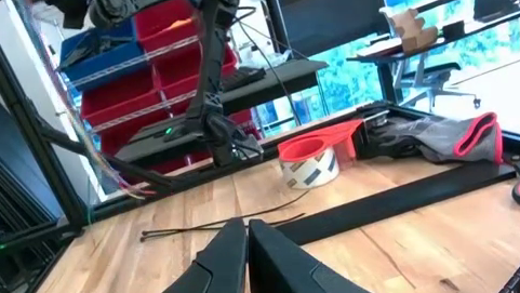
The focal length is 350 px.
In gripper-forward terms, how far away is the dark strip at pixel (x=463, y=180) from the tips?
30.8 centimeters

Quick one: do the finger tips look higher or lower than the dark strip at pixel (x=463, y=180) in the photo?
lower

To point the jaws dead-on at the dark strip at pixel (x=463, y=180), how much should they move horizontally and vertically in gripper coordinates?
29.8 centimeters to the right / 10.2 centimeters down

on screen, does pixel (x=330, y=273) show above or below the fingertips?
below

